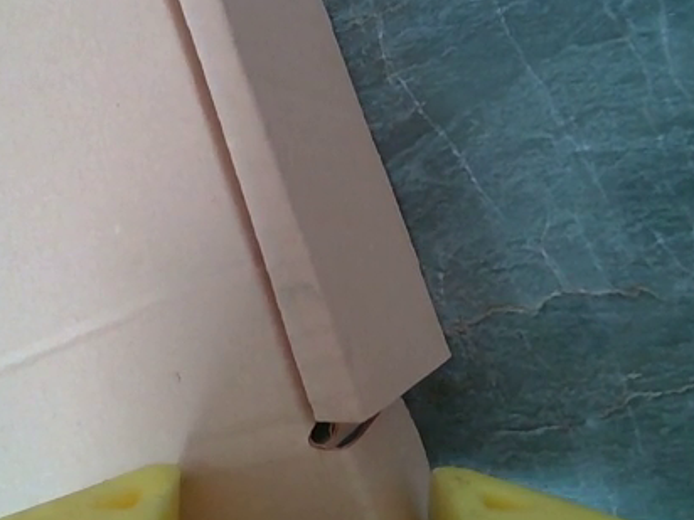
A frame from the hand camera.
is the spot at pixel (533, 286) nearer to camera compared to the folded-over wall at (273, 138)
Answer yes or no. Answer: no
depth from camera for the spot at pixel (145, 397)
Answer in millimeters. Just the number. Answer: 93
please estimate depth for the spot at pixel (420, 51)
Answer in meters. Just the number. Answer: 0.114
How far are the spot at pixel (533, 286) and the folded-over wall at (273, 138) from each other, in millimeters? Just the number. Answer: 51
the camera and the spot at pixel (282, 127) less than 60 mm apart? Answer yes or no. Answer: no
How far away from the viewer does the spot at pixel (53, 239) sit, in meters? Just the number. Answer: 0.099
